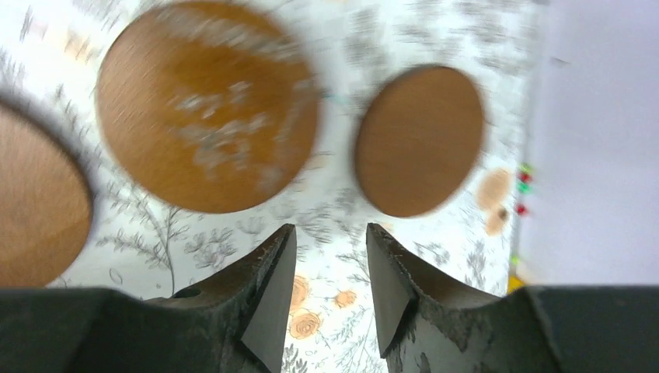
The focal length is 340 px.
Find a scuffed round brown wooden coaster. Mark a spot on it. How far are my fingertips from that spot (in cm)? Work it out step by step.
Where the fingertips would meet: pixel (330, 231), depth: about 14.9 cm
Scuffed round brown wooden coaster: pixel (209, 101), depth: about 16.7 cm
Forward = object depth - fingertip depth = 16.7 - 14.9 = 1.8 cm
Right of the fingertips: about -6.1 cm
Down from the fingertips: about -6.3 cm
Straight-line distance = sqrt(forward^2 + right^2 + down^2) = sqrt(1.8^2 + (-6.1)^2 + (-6.3)^2) = 9.0 cm
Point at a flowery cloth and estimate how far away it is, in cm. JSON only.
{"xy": [158, 246], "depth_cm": 19.8}
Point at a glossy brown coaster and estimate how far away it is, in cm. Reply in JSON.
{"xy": [44, 192], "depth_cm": 15.4}
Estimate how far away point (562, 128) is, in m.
0.280
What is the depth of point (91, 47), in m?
0.148
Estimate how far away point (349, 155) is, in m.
0.225
